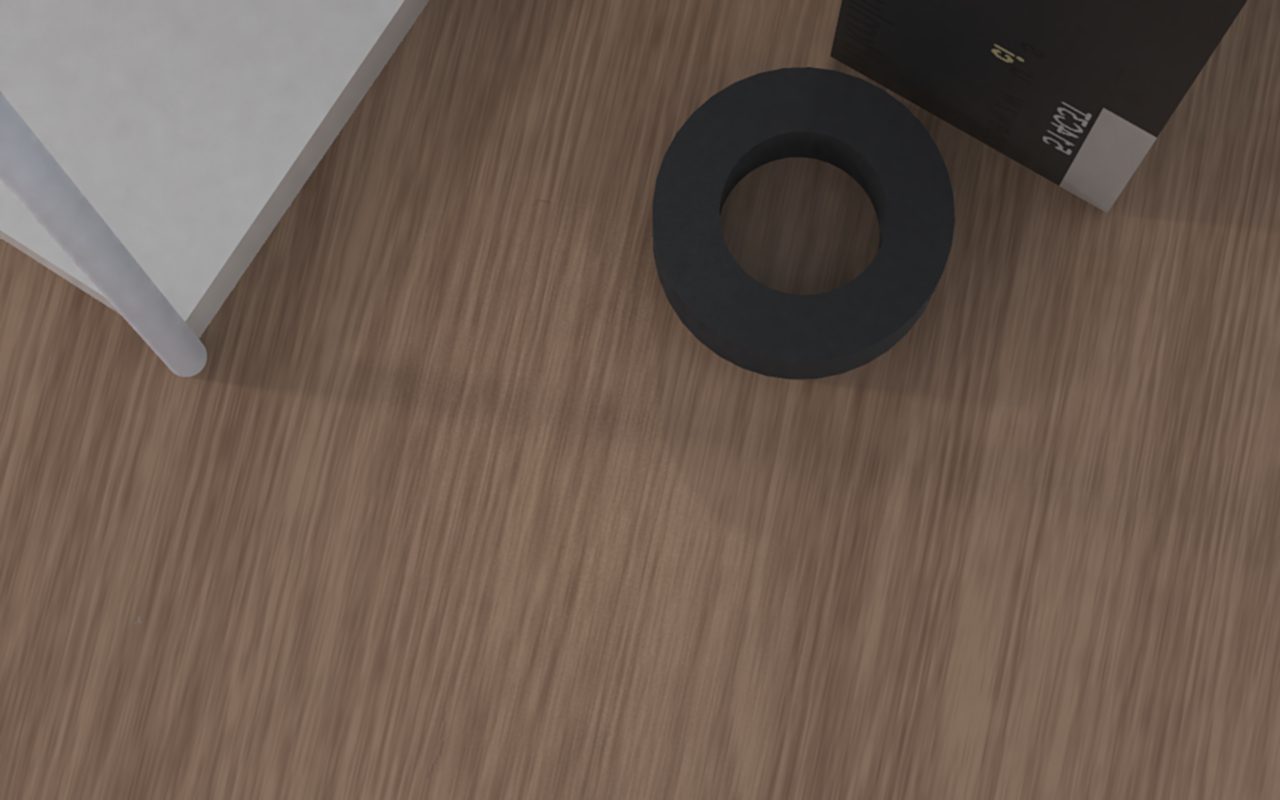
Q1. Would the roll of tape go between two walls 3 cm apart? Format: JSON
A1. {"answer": false}

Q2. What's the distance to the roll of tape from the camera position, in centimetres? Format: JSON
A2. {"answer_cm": 53.9}

